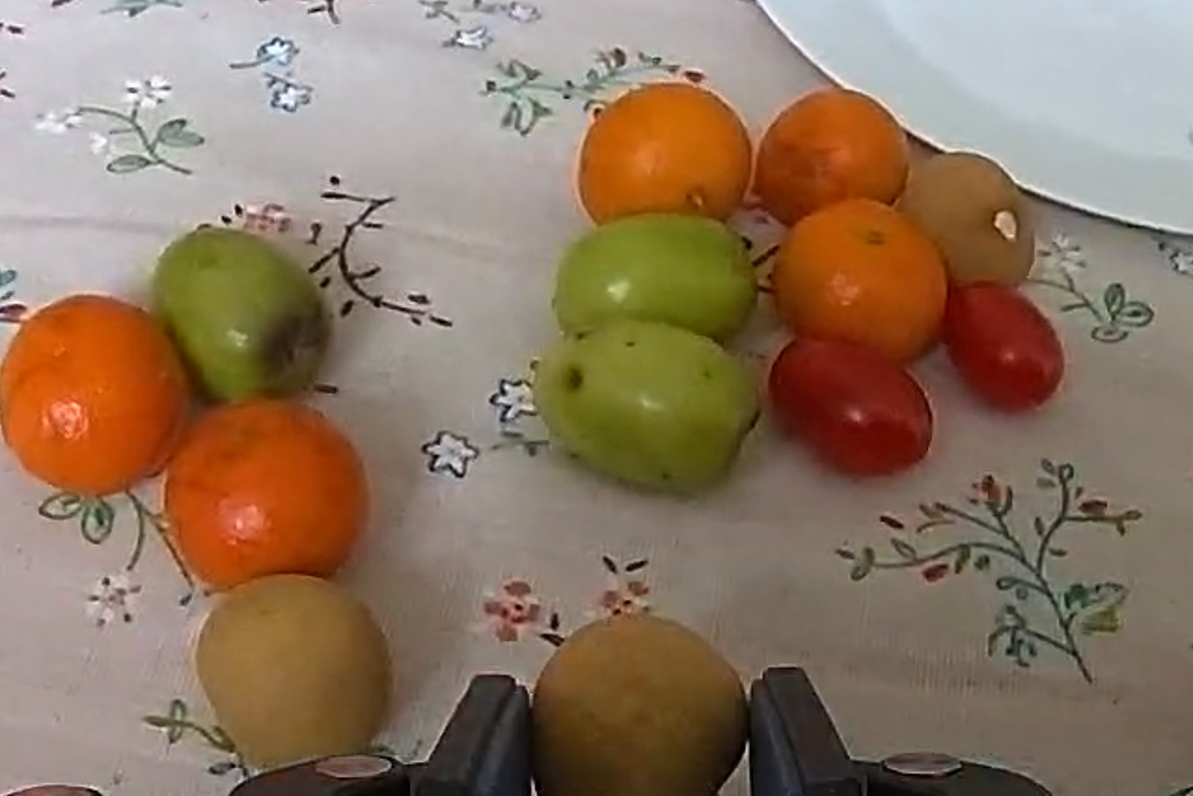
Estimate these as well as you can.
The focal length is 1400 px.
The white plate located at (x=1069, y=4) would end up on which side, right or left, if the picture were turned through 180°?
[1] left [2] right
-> [1] left
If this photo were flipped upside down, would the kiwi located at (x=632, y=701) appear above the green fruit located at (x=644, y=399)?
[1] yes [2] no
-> [1] yes
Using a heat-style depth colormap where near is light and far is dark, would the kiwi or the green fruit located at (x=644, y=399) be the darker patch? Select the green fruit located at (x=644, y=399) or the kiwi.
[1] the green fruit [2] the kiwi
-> [1] the green fruit
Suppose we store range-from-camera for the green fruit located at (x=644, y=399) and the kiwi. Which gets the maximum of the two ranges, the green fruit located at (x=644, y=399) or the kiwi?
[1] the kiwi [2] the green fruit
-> [2] the green fruit
